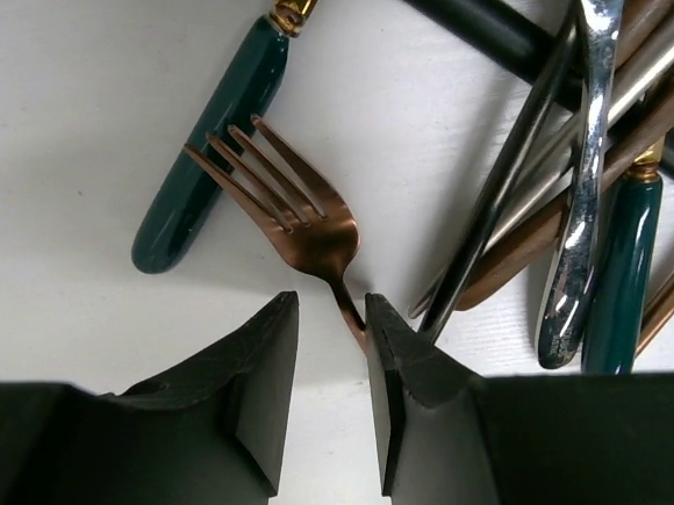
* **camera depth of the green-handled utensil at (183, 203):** 5 in
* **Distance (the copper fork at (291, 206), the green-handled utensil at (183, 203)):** 1 in
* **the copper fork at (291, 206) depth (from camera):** 5 in
